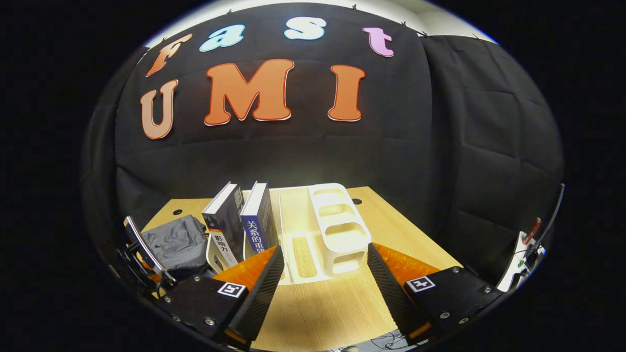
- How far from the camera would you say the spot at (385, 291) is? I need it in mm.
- Close to 76 mm.
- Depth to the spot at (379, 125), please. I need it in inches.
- Looks like 30.3 in.
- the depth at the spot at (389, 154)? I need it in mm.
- The depth is 852 mm.
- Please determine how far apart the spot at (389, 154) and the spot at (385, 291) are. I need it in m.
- About 0.896 m, straight-line.
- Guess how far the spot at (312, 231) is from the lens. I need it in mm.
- Approximately 468 mm.
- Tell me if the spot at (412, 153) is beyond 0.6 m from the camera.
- Yes
